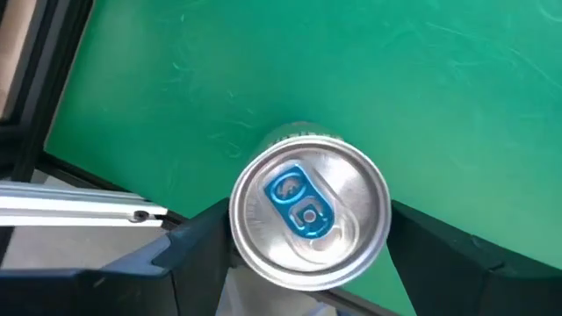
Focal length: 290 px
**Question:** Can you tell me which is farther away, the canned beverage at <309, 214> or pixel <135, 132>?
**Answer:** pixel <135, 132>

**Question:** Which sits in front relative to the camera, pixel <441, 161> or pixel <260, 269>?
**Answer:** pixel <260, 269>

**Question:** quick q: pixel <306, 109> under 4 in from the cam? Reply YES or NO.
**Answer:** NO

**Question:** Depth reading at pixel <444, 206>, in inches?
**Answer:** 9.2

